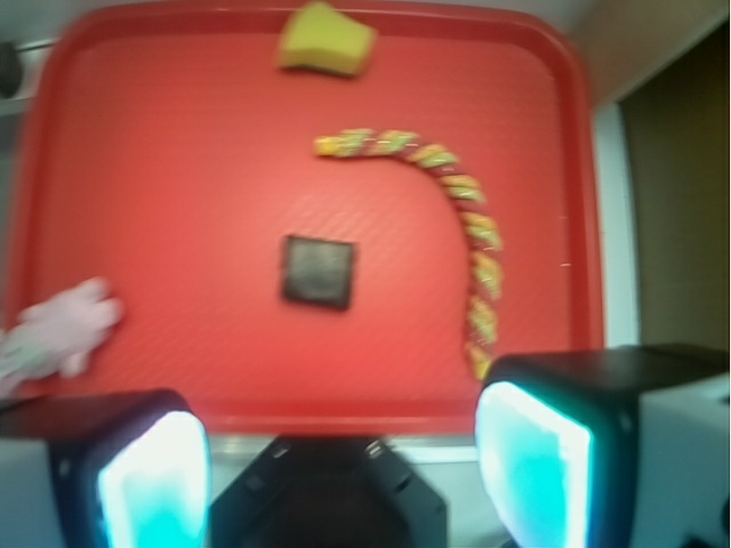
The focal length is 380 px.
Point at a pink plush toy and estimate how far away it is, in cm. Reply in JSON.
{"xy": [57, 333], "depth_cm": 21.8}
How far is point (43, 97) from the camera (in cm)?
24.9
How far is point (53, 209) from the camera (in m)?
0.249
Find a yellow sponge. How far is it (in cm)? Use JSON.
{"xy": [321, 39], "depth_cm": 25.3}
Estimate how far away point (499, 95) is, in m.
0.277
